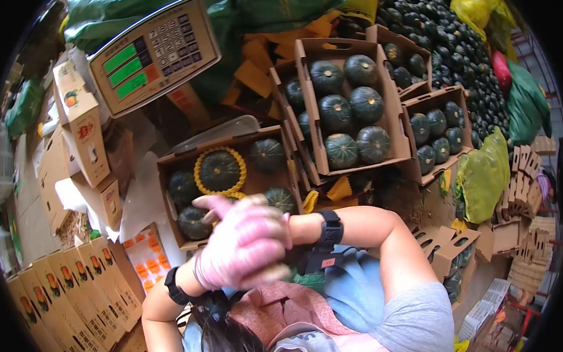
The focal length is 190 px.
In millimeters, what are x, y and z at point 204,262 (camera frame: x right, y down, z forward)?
(-100, 111, 214)

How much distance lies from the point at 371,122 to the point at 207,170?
38.1 centimetres

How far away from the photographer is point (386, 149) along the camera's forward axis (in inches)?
14.94

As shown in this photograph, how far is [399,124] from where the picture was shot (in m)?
0.375

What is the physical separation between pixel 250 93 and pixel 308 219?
0.445 meters

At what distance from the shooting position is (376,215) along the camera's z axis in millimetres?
269

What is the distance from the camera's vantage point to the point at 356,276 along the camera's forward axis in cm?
26.8

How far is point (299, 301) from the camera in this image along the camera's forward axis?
32.8 cm

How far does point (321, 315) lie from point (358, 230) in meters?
0.166

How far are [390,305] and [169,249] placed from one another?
1.795 feet

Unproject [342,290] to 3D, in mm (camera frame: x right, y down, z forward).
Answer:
(105, 194, 271)

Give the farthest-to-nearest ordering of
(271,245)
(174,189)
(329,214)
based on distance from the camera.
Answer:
(174,189) → (329,214) → (271,245)

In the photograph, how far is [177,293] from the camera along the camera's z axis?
0.679 ft

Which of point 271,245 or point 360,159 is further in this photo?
point 360,159

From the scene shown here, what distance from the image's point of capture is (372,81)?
1.209ft

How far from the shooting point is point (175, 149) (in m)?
0.450

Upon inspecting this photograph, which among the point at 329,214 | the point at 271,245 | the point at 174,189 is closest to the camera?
the point at 271,245

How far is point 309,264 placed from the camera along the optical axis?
0.831 feet

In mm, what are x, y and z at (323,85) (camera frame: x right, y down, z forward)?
(87, -187, 359)

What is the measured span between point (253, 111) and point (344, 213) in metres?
0.450

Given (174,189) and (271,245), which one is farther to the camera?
(174,189)

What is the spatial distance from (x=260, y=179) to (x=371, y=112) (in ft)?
0.961
